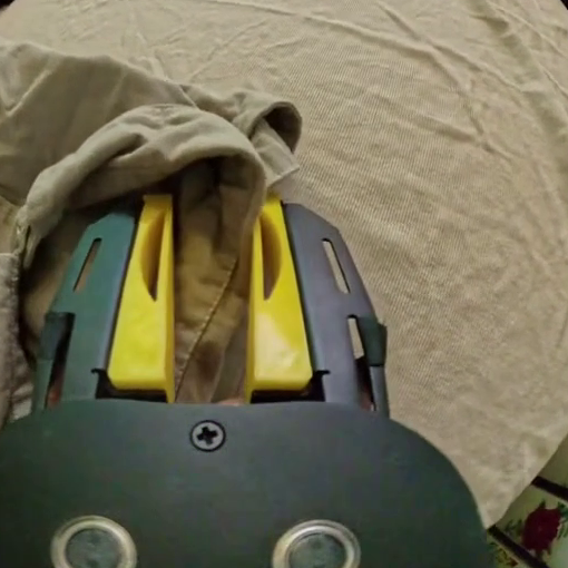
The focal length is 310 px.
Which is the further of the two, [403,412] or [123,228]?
[403,412]

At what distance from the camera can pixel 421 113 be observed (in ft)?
0.575

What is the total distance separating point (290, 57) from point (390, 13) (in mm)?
105

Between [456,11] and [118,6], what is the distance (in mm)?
333

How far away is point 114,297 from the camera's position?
0.071m

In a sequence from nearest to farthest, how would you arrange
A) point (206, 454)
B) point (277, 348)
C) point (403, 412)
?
point (206, 454) < point (277, 348) < point (403, 412)

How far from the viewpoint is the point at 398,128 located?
17.4cm

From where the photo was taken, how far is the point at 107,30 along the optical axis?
18.8 centimetres

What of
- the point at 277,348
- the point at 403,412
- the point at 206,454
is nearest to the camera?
the point at 206,454

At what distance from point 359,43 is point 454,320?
19.3 cm

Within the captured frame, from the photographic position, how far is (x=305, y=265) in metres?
0.090

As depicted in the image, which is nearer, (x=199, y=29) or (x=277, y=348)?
(x=277, y=348)

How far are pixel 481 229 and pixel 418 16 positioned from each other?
184 millimetres

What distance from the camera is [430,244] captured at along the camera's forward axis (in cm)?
16.5

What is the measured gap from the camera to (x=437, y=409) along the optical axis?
6.03 inches

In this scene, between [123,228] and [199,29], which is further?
[199,29]

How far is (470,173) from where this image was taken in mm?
170

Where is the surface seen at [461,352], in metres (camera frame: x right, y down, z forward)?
(0.094, 0.040, 0.157)

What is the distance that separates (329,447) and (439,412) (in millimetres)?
129

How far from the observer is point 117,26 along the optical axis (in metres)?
0.188

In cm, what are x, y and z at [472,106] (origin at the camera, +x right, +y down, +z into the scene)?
(13.9, -10.8, 17.6)

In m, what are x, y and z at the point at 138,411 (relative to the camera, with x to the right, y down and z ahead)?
(-0.024, 0.024, 0.051)

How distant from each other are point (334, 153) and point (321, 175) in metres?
0.017
